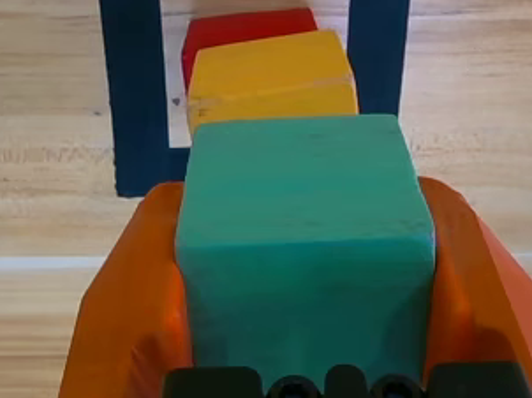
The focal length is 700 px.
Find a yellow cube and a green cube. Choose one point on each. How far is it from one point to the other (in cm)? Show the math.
Yellow cube: pixel (298, 74), depth ≈ 16.2 cm
Green cube: pixel (305, 224), depth ≈ 11.3 cm
Difference across the image ≈ 3.1 cm
Depth difference = 16.2 − 11.3 = 4.9 cm
Distance = √(difference across the image² + depth difference²) = √(3.1² + 4.9²) = 5.8 cm
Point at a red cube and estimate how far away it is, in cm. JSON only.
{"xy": [212, 30], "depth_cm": 21.9}
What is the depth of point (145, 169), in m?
0.256
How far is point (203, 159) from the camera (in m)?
0.128
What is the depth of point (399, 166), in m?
0.122
